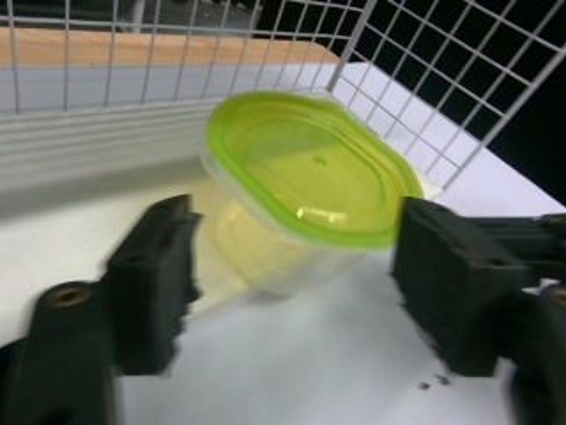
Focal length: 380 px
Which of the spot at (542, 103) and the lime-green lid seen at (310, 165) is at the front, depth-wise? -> The lime-green lid seen at (310, 165) is nearer the lens.
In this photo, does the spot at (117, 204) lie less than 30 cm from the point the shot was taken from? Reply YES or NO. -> YES
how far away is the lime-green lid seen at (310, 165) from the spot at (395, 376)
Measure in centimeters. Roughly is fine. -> I get 12 cm.
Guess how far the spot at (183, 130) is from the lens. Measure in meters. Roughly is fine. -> I'd say 0.25 m.
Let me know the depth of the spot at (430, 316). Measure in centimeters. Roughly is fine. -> 9 cm, roughly.
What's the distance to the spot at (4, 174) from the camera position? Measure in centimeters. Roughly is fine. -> Roughly 17 cm.
